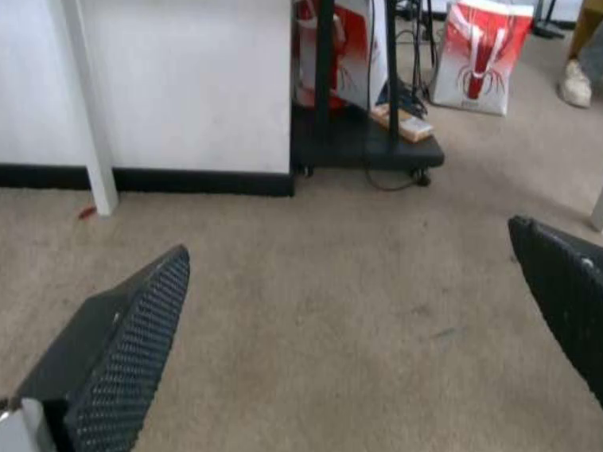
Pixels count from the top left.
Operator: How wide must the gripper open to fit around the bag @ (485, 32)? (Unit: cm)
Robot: 27.1 centimeters
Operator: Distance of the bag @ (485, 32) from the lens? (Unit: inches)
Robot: 54.2 inches
